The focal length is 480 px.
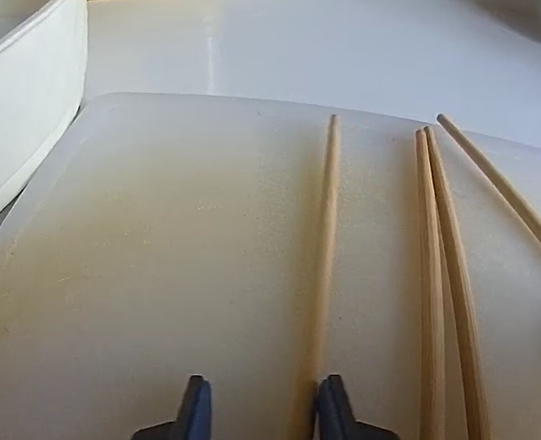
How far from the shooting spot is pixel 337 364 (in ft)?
0.45

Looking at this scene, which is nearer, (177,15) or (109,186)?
(109,186)

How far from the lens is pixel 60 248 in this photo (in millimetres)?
165

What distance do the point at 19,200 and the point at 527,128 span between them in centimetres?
26.1

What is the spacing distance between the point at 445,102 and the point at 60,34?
0.653ft

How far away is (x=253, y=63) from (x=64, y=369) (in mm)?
205

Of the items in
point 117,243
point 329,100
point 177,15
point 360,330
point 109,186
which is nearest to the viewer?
point 360,330

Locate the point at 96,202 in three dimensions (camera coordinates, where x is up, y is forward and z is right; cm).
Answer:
(0.8, 18.2, -6.9)

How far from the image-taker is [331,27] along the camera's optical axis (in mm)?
317

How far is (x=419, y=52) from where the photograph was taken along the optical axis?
0.30m

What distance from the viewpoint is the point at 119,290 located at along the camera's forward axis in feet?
0.50

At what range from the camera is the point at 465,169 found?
0.651 feet

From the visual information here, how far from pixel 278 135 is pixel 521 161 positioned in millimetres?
116

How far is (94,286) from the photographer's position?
0.15m

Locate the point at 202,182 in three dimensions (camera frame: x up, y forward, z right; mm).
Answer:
(15, 189, -27)

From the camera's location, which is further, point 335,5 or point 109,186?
point 335,5

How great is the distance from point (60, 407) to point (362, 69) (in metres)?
0.24

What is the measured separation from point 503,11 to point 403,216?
1.071 feet

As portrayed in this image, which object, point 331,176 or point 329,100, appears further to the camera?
point 329,100

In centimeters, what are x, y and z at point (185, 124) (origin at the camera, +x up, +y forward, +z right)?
(4.5, 21.7, -3.9)

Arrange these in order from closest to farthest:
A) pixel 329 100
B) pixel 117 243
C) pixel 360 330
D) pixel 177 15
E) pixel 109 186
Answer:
pixel 360 330 < pixel 117 243 < pixel 109 186 < pixel 329 100 < pixel 177 15

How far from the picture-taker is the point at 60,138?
0.21m

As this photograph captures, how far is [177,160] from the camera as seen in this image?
19.8 cm
